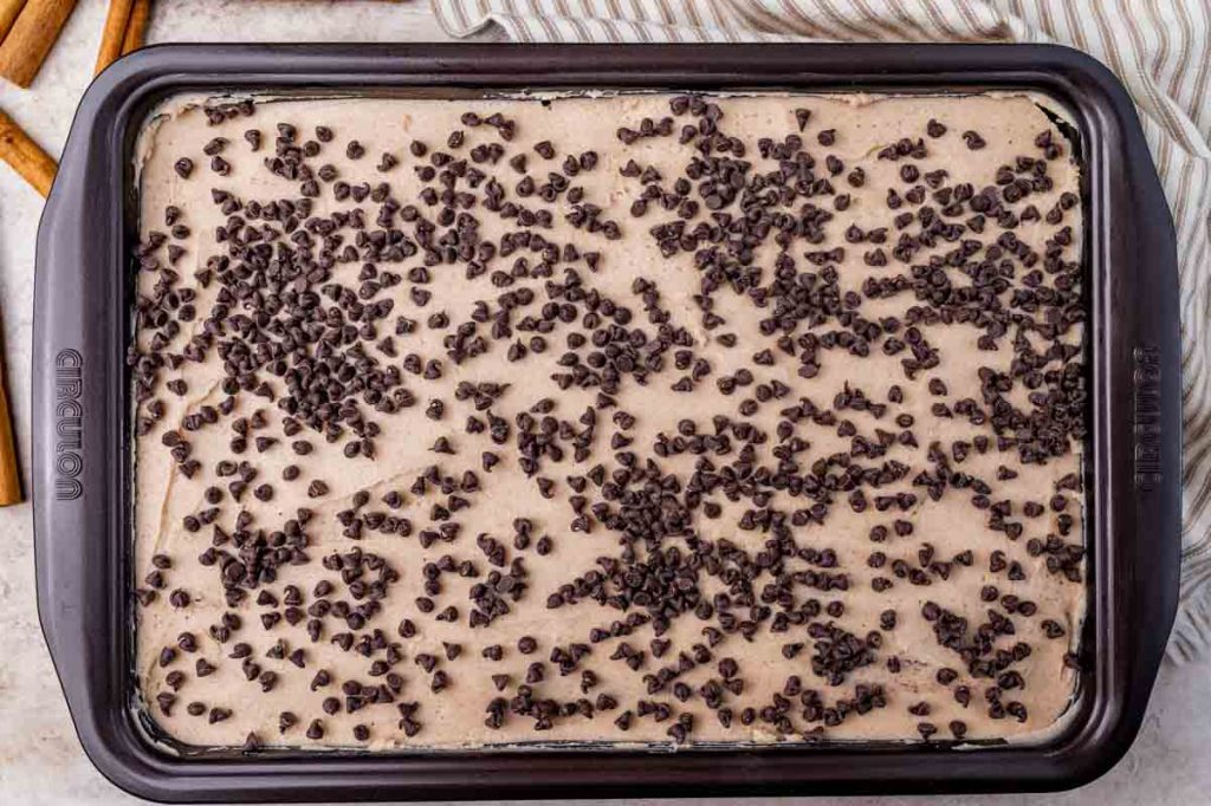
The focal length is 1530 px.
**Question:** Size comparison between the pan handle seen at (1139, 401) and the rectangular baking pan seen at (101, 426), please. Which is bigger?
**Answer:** The rectangular baking pan.

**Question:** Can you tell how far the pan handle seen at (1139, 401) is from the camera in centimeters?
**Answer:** 53.1 centimeters.

